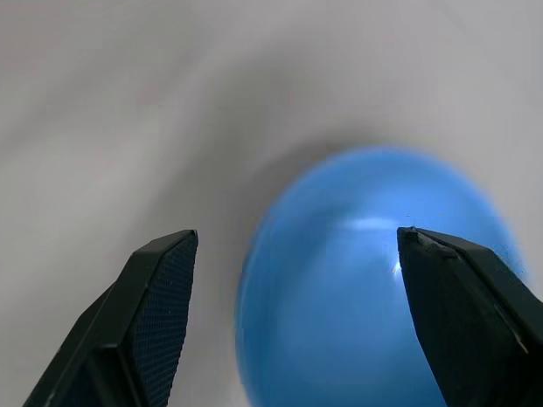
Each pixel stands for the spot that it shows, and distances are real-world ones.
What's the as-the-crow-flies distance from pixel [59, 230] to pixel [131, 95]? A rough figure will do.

roughly 7 cm

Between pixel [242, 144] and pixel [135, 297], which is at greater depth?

pixel [242, 144]

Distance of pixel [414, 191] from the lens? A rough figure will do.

roughly 19 cm

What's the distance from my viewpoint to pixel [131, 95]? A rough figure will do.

roughly 17 cm

